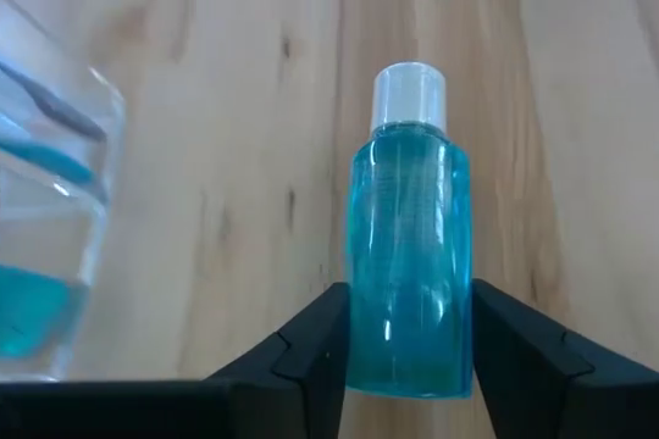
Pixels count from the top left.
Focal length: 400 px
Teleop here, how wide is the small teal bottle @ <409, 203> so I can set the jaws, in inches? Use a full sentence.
The breadth of the small teal bottle @ <409, 203> is about 1.3 inches.
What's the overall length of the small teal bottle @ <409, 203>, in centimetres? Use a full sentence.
Measured along its longest side, the small teal bottle @ <409, 203> is about 9.3 centimetres.
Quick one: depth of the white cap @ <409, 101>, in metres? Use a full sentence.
In this image, the depth of the white cap @ <409, 101> is roughly 0.114 metres.
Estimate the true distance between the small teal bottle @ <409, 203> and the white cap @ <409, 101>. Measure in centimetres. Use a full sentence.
From the small teal bottle @ <409, 203> to the white cap @ <409, 101> it is 3.2 centimetres.
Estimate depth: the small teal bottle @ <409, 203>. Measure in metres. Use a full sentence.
In camera coordinates, the small teal bottle @ <409, 203> has a depth of 0.102 metres.
